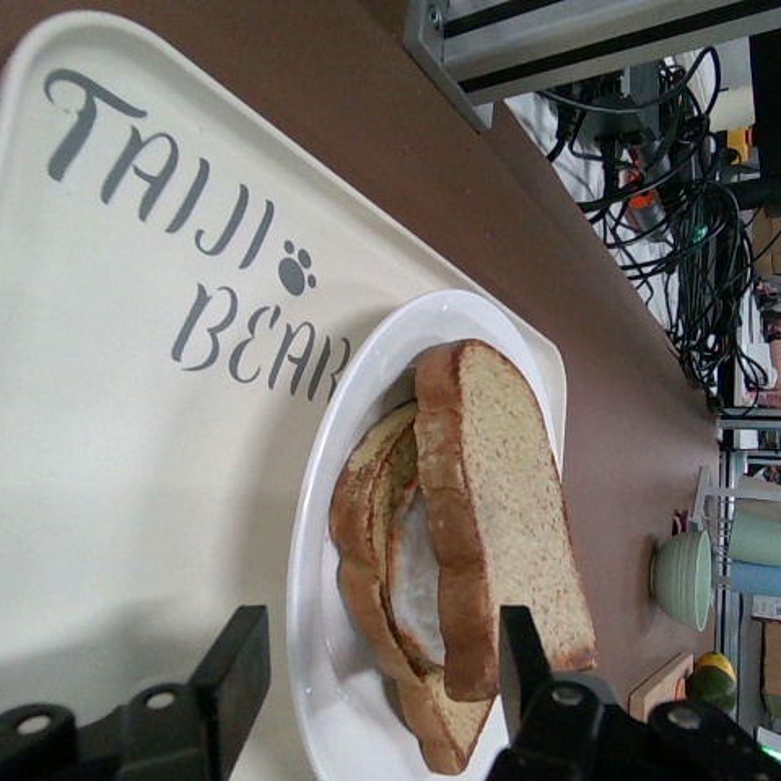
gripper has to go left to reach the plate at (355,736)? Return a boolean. True
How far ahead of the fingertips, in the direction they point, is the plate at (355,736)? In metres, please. 0.067 m
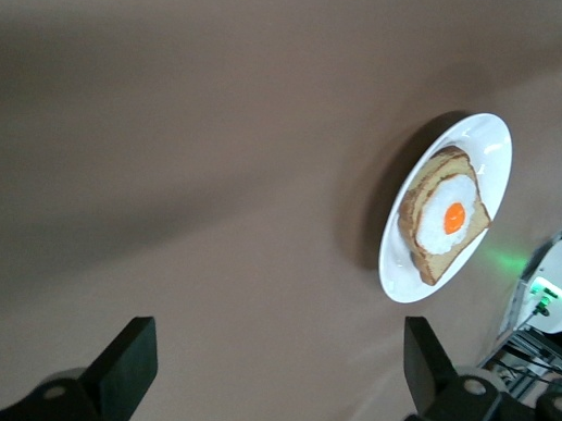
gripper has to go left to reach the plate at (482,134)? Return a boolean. False
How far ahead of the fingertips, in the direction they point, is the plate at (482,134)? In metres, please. 0.287 m
